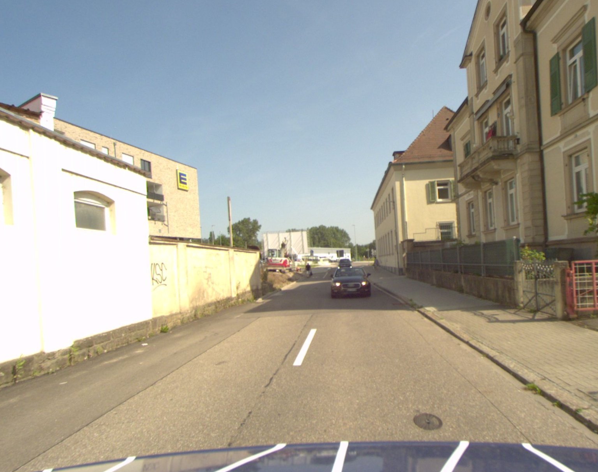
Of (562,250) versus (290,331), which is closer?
(290,331)

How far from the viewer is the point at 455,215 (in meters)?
28.1

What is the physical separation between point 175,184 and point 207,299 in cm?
5055

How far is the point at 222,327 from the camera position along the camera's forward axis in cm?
1056

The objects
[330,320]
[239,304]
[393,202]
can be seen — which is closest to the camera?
[330,320]

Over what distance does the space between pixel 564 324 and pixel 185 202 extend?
60128 mm

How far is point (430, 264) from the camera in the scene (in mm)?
18060

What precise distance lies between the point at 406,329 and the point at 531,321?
2.74 m

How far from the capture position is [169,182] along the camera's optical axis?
5850 centimetres

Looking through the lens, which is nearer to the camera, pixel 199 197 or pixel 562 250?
pixel 562 250

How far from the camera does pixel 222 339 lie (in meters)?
8.78

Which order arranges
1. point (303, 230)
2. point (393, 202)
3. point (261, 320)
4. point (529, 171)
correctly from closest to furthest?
point (261, 320)
point (529, 171)
point (393, 202)
point (303, 230)

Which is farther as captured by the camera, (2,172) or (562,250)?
(562,250)

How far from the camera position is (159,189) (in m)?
57.5

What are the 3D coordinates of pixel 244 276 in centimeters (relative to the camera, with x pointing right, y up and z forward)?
(-244, -195, 1710)

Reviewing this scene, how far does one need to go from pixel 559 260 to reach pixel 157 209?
172 feet

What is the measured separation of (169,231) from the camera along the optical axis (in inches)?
2253

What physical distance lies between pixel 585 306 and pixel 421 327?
340 centimetres

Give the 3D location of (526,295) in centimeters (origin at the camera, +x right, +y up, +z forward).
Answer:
(562, -145, 800)

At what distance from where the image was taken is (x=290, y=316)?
11715 mm

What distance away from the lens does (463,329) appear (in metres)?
7.25

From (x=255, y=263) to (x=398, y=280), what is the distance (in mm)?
10882

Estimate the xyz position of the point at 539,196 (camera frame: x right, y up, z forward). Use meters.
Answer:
(9.26, 1.55, 12.69)
